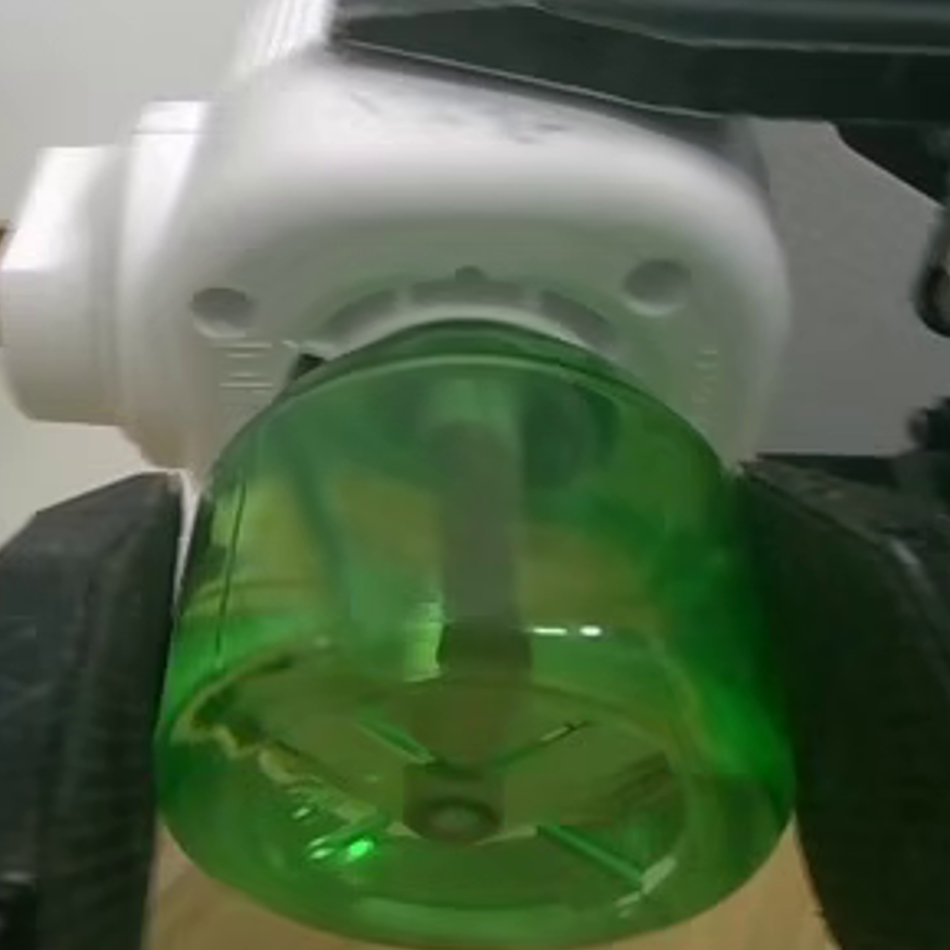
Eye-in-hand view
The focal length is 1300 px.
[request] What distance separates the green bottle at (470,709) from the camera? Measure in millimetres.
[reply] 81 mm, roughly.
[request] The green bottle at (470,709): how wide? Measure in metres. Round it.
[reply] The green bottle at (470,709): about 0.04 m.
